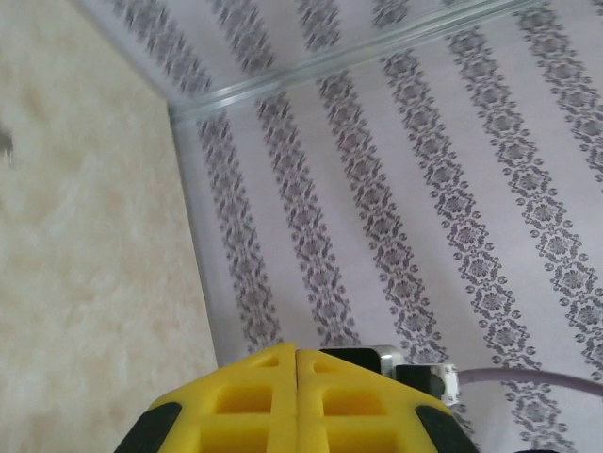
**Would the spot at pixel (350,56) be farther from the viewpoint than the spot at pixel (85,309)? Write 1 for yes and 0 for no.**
1

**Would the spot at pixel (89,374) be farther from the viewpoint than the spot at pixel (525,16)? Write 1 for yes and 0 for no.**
0

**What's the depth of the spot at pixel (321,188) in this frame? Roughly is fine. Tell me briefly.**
Around 72 centimeters.

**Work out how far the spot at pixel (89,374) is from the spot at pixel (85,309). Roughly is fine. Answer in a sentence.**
It's about 6 centimeters.

